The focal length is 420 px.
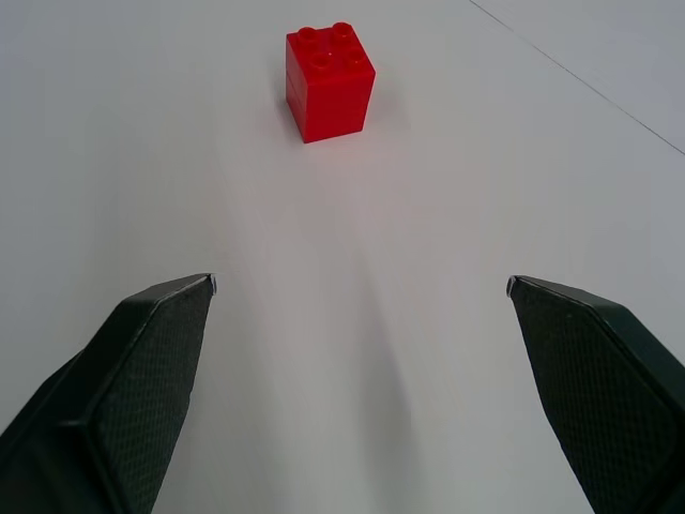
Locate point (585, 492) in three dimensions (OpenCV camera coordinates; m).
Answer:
(0.042, 0.040, 0.071)

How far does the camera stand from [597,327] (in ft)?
0.223

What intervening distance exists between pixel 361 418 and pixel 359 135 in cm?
12.9

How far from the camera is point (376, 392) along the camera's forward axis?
0.492 feet

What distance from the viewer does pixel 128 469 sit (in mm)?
61

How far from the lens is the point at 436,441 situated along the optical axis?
0.145 m

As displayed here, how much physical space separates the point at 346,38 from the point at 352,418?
15.1 cm

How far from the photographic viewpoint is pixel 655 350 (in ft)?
0.205

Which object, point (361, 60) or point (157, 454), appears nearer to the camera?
point (157, 454)

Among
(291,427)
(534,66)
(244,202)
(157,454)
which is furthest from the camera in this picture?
(534,66)

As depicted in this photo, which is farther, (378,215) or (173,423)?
(378,215)

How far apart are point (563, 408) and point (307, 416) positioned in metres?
0.088

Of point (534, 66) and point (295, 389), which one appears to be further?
point (534, 66)

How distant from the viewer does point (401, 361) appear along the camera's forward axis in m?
0.156

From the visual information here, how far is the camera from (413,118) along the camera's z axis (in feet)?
0.703

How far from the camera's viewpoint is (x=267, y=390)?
0.476 feet

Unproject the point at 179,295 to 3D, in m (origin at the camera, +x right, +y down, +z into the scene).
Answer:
(-0.030, 0.007, 0.080)

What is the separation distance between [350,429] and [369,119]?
14.4cm

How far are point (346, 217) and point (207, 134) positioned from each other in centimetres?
7.6

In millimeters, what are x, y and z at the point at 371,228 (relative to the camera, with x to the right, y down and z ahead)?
(15, -12, 181)

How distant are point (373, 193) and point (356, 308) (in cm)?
5.7

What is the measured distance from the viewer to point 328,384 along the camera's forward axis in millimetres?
150

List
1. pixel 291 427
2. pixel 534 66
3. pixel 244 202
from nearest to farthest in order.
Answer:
1. pixel 291 427
2. pixel 244 202
3. pixel 534 66
